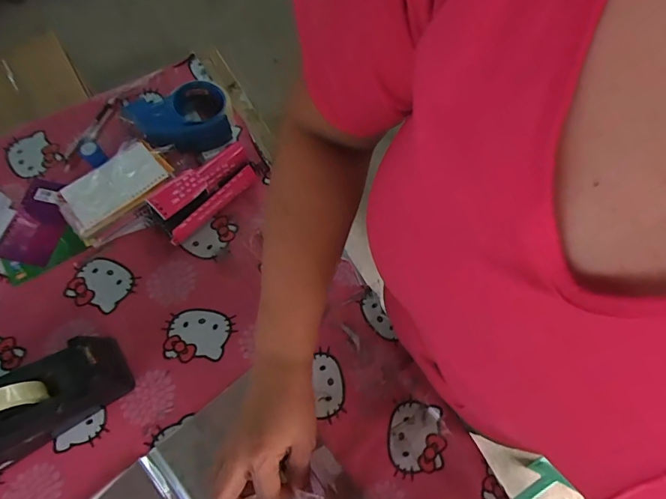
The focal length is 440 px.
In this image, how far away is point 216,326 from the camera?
1.942ft

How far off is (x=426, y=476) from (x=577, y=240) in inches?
17.28

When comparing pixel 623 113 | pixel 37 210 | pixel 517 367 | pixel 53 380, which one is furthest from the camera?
pixel 37 210

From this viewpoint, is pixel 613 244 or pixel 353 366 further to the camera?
pixel 353 366

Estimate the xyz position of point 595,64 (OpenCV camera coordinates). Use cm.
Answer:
(9.6, -6.7, 16.0)

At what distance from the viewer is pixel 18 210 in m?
0.639

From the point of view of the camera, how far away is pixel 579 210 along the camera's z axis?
18.5cm

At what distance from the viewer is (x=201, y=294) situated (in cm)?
60.8

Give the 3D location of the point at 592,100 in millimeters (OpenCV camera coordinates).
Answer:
(98, -56, 165)

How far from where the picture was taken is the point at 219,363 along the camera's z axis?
576 millimetres

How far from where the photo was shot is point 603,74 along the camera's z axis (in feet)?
0.523

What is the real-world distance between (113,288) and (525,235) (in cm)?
56.8

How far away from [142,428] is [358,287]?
0.328 metres

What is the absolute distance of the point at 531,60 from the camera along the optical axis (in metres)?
0.168

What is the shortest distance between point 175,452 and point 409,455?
28.5 cm

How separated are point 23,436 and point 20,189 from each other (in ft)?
1.168

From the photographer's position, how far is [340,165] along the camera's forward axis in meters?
0.367

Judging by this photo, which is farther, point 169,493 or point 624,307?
point 169,493

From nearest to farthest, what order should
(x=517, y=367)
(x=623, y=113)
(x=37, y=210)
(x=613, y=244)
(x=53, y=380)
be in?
1. (x=623, y=113)
2. (x=613, y=244)
3. (x=517, y=367)
4. (x=53, y=380)
5. (x=37, y=210)

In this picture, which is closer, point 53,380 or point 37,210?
point 53,380

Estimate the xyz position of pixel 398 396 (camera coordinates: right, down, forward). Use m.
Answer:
(0.084, 0.189, 0.563)

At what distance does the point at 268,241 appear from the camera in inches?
14.59

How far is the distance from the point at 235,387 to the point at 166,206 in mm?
255
